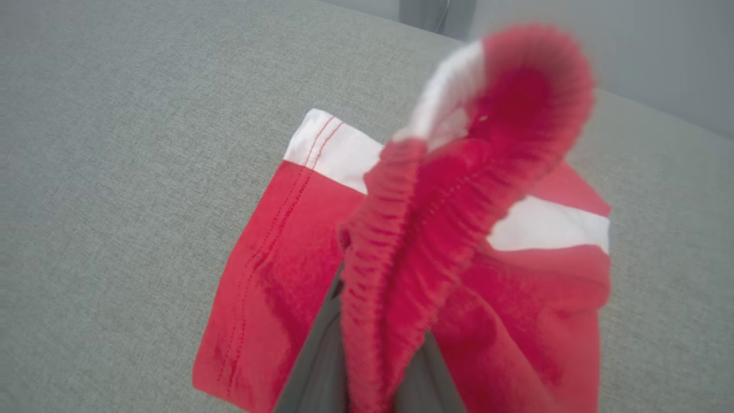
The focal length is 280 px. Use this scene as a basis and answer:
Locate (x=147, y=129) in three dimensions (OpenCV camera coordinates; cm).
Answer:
(-15.4, -5.6, 19.6)

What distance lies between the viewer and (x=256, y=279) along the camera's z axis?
0.148 meters

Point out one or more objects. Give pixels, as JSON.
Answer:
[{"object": "ribbed waistband", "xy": [436, 195]}]

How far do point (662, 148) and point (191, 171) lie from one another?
1.081ft

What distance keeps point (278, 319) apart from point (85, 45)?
304 millimetres

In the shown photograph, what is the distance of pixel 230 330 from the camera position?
13.6 cm

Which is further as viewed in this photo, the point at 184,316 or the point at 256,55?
the point at 256,55

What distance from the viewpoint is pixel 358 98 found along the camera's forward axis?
20.1cm

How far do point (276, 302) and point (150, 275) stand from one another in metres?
0.082

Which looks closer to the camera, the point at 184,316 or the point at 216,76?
the point at 184,316

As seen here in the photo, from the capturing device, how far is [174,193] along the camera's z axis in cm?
17.7

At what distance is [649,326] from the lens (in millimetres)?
150

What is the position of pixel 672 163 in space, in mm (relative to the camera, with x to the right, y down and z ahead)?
(220, -31, 188)

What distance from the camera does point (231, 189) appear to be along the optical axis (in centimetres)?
17.7

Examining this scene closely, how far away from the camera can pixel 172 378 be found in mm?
145

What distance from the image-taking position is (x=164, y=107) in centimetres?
20.3

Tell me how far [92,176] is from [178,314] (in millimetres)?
119
